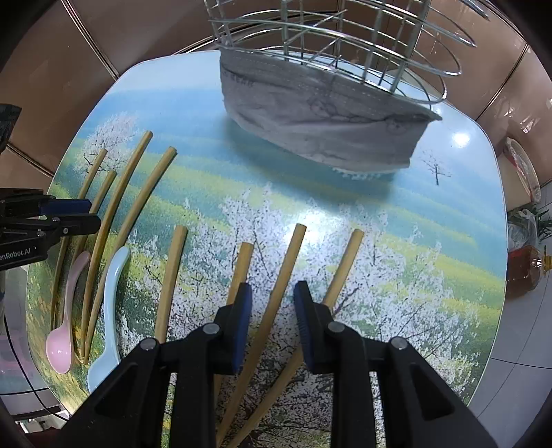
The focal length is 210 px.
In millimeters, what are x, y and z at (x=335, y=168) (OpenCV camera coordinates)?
(46, -47, 146)

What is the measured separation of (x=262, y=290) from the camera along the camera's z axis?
0.424 feet

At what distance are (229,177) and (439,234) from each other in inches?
6.65

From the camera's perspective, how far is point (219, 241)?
0.139 m

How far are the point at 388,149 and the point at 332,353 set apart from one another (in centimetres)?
10.3

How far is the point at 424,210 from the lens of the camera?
0.436ft

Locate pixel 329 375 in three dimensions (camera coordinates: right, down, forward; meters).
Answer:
(0.037, 0.093, 0.111)

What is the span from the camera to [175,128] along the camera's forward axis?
169mm

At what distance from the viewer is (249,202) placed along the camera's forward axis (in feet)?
0.473

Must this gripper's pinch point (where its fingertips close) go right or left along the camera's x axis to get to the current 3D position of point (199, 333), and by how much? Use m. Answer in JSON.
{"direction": "left", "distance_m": 0.031}

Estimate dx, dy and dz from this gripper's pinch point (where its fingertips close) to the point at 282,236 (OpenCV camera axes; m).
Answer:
(0.005, -0.034, 0.008)

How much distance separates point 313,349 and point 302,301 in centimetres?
3.2

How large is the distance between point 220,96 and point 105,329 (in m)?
0.236

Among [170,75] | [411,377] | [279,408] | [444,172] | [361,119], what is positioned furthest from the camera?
[170,75]

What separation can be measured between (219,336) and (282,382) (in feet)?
0.233

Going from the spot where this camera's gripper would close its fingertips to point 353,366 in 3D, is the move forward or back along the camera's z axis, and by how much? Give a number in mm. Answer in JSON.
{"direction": "back", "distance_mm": 72}

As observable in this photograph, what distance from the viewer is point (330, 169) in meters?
0.146

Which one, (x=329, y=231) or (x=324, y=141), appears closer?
(x=324, y=141)

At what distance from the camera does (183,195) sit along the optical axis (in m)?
0.150

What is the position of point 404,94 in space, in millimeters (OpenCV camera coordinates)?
(140, -148, 158)

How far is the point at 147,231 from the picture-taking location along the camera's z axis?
14.5 centimetres

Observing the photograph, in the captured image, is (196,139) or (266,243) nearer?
(266,243)

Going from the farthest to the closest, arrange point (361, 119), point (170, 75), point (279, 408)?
point (170, 75), point (279, 408), point (361, 119)

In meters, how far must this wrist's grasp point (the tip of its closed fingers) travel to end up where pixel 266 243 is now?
0.031

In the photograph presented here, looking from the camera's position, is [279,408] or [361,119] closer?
[361,119]

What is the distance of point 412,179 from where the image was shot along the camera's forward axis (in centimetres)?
14.0

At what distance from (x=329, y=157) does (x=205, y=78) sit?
0.186 metres
